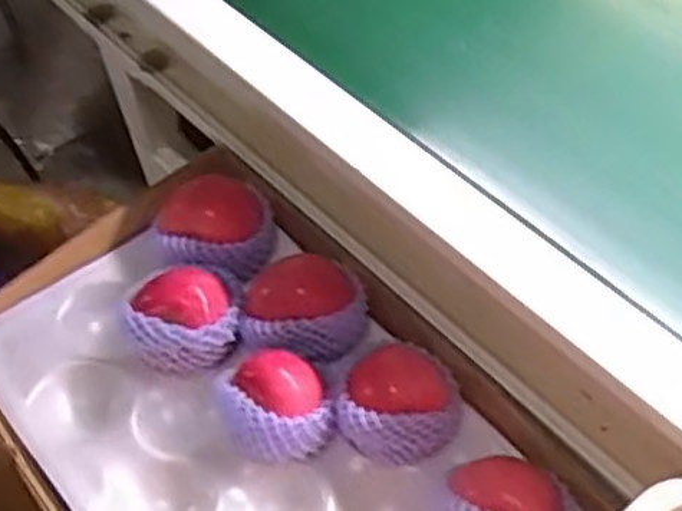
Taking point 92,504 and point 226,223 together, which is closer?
point 92,504

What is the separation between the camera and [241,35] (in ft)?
3.320

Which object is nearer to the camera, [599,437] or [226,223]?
[599,437]

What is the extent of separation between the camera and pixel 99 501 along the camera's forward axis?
2.368 ft

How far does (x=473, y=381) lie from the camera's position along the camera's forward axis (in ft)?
2.393

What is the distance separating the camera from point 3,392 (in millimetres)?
756

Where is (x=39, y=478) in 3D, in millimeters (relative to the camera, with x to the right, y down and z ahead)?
(-241, 178, 724)

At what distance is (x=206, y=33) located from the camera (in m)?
1.014

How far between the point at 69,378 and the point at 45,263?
10.9cm

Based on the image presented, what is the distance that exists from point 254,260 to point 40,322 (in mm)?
199

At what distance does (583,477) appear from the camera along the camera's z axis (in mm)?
680

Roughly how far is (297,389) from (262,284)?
107 mm

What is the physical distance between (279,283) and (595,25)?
0.811m

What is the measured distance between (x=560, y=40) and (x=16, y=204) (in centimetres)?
82.9

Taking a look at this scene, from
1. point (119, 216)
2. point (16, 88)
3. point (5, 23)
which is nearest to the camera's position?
point (119, 216)

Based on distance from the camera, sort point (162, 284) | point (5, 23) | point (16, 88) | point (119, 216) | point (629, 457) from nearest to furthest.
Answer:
1. point (629, 457)
2. point (162, 284)
3. point (119, 216)
4. point (5, 23)
5. point (16, 88)

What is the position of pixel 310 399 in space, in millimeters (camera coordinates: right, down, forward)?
(-23, 111, 705)

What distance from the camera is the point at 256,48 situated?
1058 mm

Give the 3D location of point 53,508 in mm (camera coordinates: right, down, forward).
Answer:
(-227, 200, 717)

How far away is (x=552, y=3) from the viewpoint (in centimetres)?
132.8

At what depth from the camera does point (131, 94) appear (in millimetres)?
1038

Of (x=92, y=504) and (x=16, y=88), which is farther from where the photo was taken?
(x=16, y=88)

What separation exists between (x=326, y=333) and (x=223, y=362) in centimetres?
9.6
